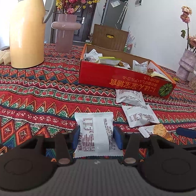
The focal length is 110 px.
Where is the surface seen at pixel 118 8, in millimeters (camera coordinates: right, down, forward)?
(538, -2394, 2245)

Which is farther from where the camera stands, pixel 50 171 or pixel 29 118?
pixel 29 118

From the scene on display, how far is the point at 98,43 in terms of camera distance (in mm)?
1161

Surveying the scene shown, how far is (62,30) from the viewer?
0.446 m

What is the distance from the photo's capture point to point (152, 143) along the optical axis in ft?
0.252

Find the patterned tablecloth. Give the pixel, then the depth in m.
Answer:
(31, 96), 0.223 m

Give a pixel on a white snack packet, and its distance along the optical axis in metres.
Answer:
(94, 132), 0.134 metres

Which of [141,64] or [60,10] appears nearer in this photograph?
[141,64]

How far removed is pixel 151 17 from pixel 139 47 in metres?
0.574

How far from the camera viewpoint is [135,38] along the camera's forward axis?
184.5 centimetres

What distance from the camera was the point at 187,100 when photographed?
411 millimetres

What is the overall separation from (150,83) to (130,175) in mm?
315

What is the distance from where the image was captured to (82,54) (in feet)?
0.992

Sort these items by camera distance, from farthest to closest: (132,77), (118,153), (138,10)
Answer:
1. (138,10)
2. (132,77)
3. (118,153)

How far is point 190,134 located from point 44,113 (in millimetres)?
308

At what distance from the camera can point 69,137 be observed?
3.83 inches

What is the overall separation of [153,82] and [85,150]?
11.18 inches

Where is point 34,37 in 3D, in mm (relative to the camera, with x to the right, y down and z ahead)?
(-205, -197, 287)

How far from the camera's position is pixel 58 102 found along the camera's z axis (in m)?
0.235
